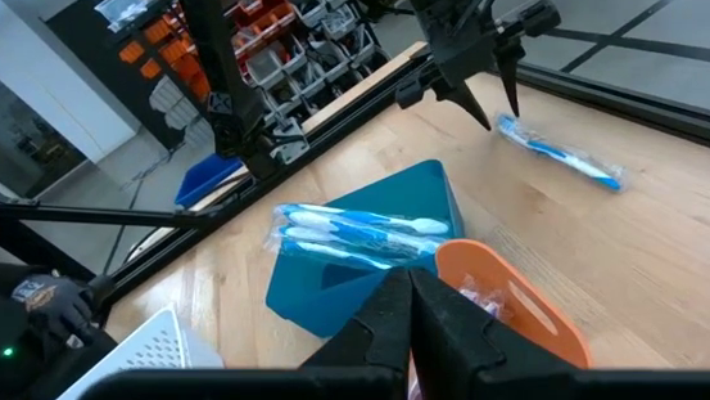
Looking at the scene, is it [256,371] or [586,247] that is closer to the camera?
[256,371]

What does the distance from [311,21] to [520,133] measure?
1.887m

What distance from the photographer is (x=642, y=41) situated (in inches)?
73.59

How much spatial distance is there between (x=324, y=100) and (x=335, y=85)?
0.344ft

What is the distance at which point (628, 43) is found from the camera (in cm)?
191.3

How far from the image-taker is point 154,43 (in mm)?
2337

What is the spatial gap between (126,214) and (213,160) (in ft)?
6.506

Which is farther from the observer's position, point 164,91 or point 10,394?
point 164,91

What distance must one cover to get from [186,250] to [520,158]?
1.823 ft

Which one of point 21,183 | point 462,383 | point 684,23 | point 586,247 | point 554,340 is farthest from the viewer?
point 21,183

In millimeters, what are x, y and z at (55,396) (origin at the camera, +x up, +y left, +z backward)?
(-190, 289, -401)

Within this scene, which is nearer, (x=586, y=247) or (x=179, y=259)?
(x=586, y=247)

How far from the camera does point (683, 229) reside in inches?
11.51

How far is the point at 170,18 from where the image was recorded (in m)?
2.252

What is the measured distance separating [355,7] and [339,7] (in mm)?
97

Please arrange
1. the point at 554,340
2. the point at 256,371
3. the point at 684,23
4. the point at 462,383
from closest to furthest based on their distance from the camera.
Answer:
the point at 256,371 → the point at 462,383 → the point at 554,340 → the point at 684,23

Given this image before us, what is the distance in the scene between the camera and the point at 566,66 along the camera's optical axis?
205.2 centimetres

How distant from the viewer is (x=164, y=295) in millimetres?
647

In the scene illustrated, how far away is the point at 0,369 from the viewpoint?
0.374 m

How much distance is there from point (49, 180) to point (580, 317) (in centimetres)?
576.8

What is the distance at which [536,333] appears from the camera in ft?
0.814

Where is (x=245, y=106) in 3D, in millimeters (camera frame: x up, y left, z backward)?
(141, 164, -637)

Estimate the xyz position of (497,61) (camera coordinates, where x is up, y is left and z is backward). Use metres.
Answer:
(0.147, -0.151, -0.442)
